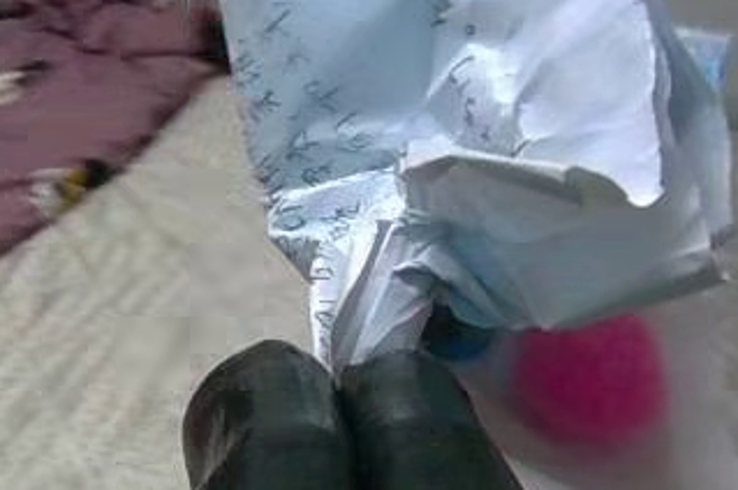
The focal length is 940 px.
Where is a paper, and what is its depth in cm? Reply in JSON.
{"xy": [486, 123], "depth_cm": 12.1}
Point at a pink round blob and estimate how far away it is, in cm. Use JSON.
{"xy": [591, 382], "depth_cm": 11.8}
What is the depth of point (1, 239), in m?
0.949
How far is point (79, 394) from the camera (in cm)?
75.4
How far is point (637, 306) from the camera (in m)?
0.099
